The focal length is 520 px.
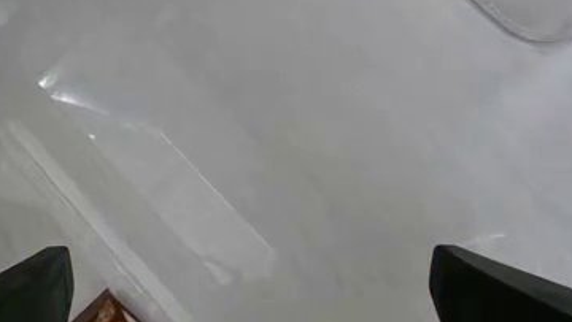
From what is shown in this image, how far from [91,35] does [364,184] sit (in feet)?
0.578

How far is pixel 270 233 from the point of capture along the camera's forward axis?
0.265 meters

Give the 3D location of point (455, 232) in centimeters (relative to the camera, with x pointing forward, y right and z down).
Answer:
(26.5, 8.1, 3.5)

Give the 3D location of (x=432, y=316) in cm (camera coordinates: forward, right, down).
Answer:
(25.6, 6.9, 7.4)

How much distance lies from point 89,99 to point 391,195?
0.172 meters

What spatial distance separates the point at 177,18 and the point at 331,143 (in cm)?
11.3

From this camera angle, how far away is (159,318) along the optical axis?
25.6cm

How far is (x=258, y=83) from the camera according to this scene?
28.3 centimetres

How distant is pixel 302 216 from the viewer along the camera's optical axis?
0.267m

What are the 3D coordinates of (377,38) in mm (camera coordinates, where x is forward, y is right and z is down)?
(288, 47, -65)

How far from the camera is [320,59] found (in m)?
0.286

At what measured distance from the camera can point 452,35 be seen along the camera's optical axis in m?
0.287

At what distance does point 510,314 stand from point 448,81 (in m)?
0.210

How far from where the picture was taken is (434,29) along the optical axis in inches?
11.35

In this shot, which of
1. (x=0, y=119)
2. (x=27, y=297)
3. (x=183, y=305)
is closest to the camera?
(x=27, y=297)

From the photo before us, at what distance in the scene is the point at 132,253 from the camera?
10.38 inches

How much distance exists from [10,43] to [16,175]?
82 millimetres

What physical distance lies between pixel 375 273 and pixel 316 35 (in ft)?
0.424

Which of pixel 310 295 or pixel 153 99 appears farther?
pixel 153 99

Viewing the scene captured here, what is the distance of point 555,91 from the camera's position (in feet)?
0.918

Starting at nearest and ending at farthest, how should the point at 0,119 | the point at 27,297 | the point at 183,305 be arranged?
the point at 27,297
the point at 183,305
the point at 0,119

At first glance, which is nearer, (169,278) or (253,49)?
(169,278)

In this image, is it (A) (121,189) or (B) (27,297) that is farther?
(A) (121,189)
